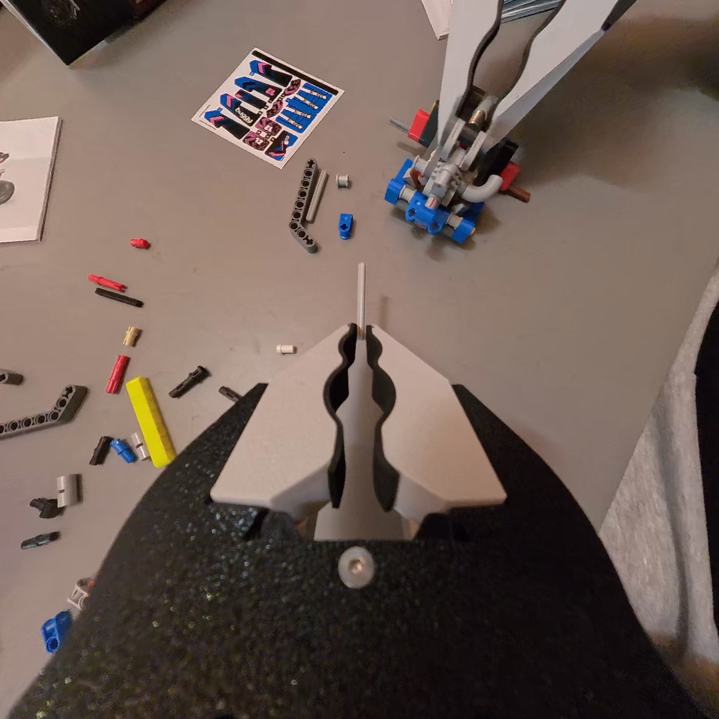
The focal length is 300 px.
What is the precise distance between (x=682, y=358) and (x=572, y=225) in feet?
0.419

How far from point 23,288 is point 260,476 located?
254 millimetres

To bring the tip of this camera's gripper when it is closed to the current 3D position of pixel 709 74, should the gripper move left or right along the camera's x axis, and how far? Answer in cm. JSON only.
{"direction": "right", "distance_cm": 24.4}

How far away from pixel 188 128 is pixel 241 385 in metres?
0.199

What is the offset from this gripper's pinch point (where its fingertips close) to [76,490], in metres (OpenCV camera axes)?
(-0.161, 0.088, 0.019)

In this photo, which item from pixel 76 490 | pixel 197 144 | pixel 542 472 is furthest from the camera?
pixel 197 144

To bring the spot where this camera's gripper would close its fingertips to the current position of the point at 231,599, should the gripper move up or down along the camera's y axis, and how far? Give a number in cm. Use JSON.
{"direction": "down", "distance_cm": 5.1}

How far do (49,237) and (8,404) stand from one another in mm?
115

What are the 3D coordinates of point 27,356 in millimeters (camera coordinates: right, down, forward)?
(-211, -2, 192)

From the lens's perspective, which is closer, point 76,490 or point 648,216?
point 76,490

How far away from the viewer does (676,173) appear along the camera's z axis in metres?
0.196

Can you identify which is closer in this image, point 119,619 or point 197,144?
point 119,619

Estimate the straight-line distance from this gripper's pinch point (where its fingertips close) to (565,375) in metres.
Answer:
0.123

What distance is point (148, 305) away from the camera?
196 mm

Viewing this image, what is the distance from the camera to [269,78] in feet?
0.753

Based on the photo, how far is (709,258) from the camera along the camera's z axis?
0.602 ft

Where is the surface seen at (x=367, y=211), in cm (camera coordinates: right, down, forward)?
(0.5, -9.9, 20.3)

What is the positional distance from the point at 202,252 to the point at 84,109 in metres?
0.163

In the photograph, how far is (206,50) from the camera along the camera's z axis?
0.238 m

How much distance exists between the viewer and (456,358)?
179 mm

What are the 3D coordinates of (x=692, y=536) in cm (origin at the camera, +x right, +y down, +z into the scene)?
(21.7, 11.5, 19.6)

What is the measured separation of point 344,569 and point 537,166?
25.6cm

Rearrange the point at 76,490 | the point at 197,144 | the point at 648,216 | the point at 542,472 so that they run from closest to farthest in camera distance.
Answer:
1. the point at 542,472
2. the point at 76,490
3. the point at 648,216
4. the point at 197,144

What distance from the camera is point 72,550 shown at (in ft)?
0.547

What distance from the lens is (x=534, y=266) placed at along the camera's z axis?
18.9cm

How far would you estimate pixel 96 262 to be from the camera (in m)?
0.204

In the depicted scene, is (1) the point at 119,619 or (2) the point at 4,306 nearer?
(1) the point at 119,619
